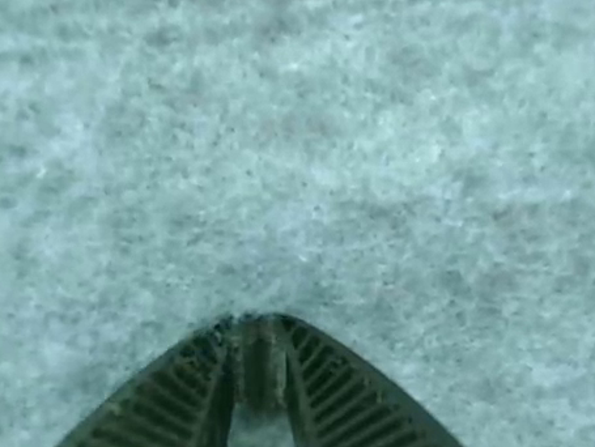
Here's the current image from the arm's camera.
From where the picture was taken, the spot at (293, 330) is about 112 mm away.
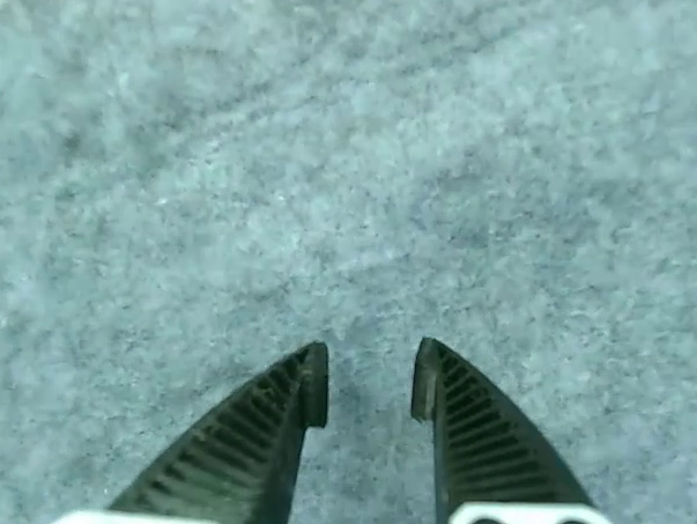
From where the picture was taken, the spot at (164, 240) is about 131 mm away.
